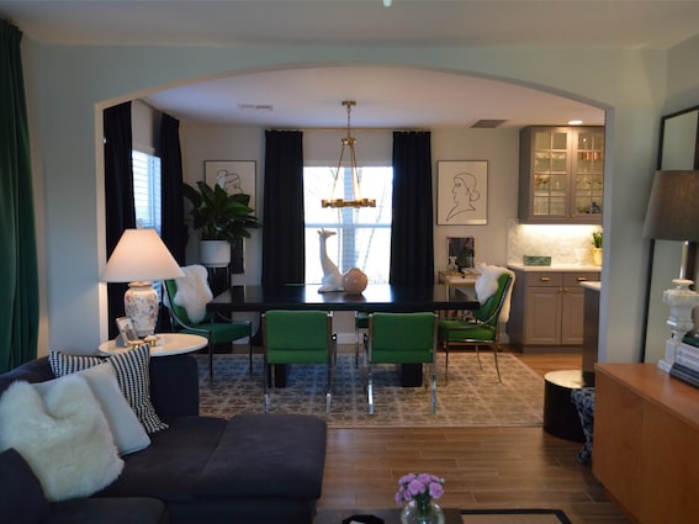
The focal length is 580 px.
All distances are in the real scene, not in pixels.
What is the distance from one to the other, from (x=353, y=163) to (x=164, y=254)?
367 cm

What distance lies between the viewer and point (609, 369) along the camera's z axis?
2897 millimetres

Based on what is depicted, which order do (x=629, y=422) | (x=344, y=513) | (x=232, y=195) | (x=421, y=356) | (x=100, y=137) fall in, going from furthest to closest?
(x=232, y=195) → (x=421, y=356) → (x=100, y=137) → (x=629, y=422) → (x=344, y=513)

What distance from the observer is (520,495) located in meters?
3.05

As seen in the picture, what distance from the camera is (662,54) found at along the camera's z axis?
3.60 m

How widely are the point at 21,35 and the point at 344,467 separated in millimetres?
3027

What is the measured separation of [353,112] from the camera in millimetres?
5758

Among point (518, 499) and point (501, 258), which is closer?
point (518, 499)

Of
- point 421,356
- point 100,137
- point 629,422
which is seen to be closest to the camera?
point 629,422

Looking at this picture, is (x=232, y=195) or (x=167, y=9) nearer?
(x=167, y=9)

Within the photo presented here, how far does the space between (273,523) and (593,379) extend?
8.31 ft

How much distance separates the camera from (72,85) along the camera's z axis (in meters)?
3.52

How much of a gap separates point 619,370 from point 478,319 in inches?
95.8

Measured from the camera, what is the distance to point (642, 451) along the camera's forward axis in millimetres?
2530

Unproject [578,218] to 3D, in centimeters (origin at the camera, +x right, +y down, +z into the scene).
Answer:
(260, -49, 650)

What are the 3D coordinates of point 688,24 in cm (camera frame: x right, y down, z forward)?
(186, -130, 314)

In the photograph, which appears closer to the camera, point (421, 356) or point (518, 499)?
point (518, 499)

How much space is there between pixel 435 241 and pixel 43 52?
4492mm

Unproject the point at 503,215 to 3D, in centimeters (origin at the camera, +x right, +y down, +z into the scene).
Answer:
(183, -56, 683)

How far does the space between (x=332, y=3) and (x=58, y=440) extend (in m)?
2.27

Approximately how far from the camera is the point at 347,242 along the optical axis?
6868mm

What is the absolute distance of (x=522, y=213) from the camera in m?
6.68

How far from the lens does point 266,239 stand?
6.66 metres
